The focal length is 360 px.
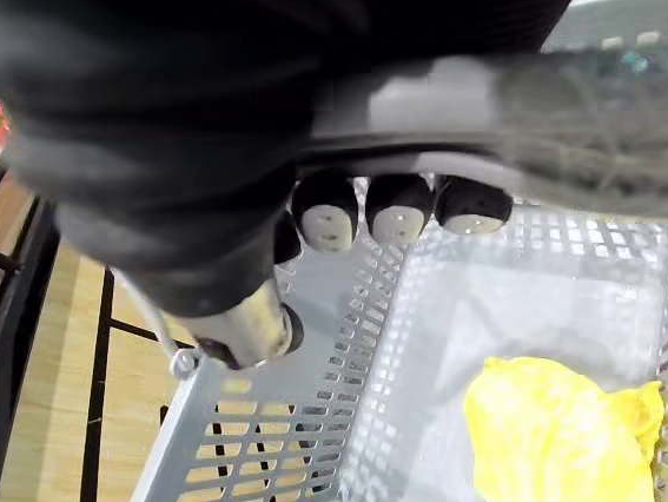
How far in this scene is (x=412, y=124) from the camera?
0.063m

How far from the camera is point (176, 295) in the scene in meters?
0.068

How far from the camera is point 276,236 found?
0.341 ft

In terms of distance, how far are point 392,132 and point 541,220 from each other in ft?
0.984

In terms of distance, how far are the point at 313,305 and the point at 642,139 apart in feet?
0.773

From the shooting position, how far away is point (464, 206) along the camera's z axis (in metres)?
0.091

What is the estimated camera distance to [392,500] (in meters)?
0.297

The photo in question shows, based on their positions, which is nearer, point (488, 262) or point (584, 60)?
point (584, 60)

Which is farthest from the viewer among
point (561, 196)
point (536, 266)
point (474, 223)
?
point (536, 266)

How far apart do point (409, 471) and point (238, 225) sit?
31.0cm

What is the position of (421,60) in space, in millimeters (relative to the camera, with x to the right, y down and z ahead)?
(15, -32, 62)

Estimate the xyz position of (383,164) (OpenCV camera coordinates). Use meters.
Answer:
(0.011, -0.020, 0.081)

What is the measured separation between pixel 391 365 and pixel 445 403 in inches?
2.28

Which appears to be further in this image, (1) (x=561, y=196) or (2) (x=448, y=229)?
(2) (x=448, y=229)

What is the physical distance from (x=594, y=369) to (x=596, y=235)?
0.342 ft

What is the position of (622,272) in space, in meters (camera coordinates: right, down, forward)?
(0.212, 0.016, 0.268)

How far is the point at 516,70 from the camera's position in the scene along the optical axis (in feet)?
0.185

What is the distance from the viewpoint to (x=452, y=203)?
0.093 m

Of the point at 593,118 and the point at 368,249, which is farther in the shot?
the point at 368,249

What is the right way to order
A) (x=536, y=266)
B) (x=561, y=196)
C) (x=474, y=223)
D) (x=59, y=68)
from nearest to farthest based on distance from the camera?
(x=59, y=68), (x=561, y=196), (x=474, y=223), (x=536, y=266)

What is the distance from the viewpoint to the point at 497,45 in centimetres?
6.4

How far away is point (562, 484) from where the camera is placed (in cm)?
20.3

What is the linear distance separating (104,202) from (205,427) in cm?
19.6
